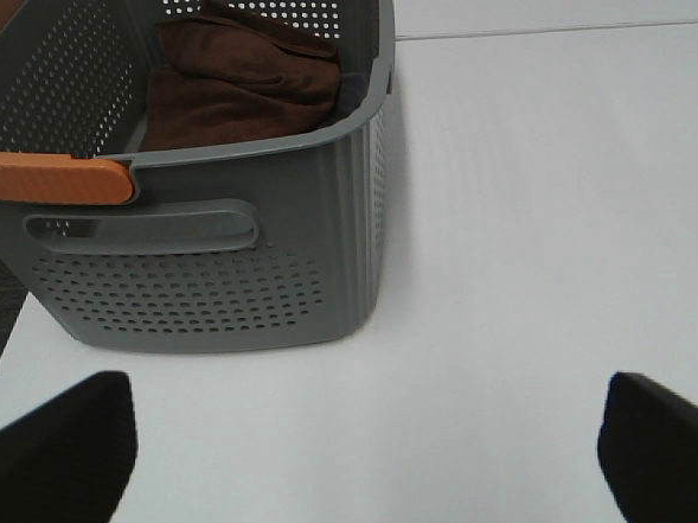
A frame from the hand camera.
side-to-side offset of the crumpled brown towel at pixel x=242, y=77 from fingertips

left: 103 millimetres

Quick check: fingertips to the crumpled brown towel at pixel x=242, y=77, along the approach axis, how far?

417 millimetres

